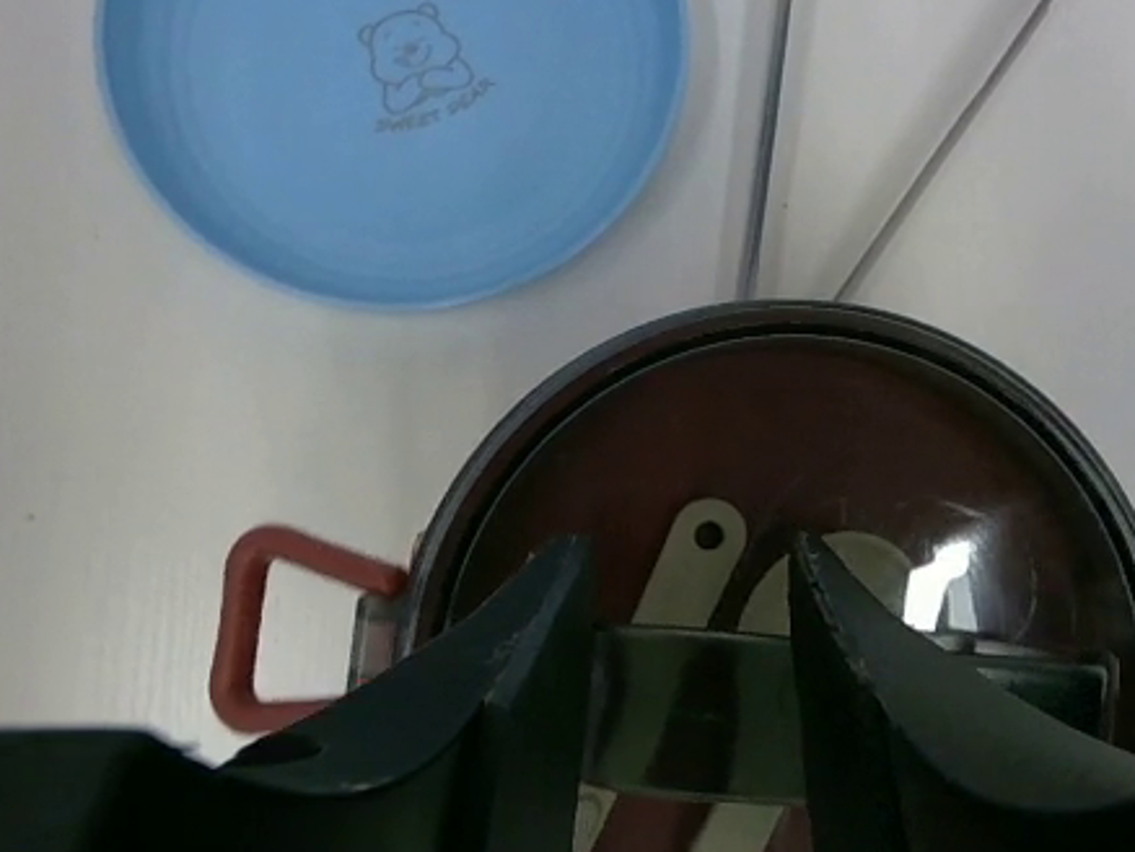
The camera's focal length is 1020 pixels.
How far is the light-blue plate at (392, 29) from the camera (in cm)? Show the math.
Physical size ~ 19.7 cm
Edge pixels: (102, 58), (685, 58)
Apparent size = 685 - 102 = 583 px
Distance = focal length * physical size / apparent size = 1020 * 19.7 / 583 = 34.5 cm
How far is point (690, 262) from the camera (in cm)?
36.9
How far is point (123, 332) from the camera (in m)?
0.348
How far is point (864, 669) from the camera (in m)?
0.094
